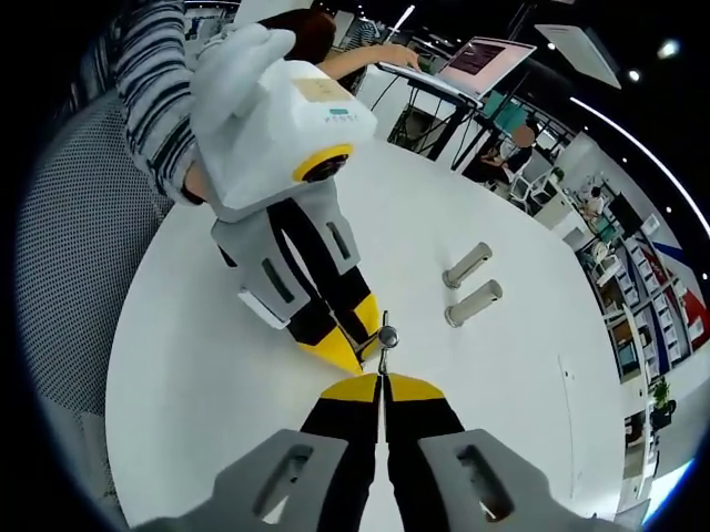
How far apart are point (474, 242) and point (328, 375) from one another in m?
0.302

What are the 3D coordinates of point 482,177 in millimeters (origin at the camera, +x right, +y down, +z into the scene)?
(1052, -871, 1887)

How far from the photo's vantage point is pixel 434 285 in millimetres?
258

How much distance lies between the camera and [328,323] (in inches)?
5.35

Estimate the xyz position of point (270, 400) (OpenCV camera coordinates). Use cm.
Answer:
(-6.9, 9.0, 13.4)

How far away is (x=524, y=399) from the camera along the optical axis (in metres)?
0.213

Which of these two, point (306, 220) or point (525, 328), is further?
point (525, 328)

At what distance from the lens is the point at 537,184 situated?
239.6cm

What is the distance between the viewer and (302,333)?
12.6cm

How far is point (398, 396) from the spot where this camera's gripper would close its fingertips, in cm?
4.1

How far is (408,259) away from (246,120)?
22.5 centimetres

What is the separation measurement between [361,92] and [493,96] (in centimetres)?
100.1

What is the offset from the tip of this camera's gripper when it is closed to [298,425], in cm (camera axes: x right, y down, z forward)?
(-5.3, 4.6, 0.6)

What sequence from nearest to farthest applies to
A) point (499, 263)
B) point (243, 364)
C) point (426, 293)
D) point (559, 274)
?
point (243, 364) < point (426, 293) < point (499, 263) < point (559, 274)

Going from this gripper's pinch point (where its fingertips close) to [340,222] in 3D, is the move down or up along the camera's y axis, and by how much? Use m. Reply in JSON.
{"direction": "up", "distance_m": 0.094}

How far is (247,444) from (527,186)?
267.9 cm

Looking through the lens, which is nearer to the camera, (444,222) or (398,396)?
(398,396)

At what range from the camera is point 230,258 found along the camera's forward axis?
105 millimetres

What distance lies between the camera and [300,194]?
0.423ft

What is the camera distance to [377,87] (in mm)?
1387

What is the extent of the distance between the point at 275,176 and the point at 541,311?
44.3 cm

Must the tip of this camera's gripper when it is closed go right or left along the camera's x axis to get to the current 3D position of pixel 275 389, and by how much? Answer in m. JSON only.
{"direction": "left", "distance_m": 0.070}

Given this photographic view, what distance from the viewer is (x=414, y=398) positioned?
3.23 inches

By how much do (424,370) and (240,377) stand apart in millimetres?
153

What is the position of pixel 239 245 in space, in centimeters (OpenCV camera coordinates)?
(-6.5, -1.3, 10.3)

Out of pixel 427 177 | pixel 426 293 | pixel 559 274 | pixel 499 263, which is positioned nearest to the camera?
pixel 426 293

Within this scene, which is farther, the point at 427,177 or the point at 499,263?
the point at 427,177
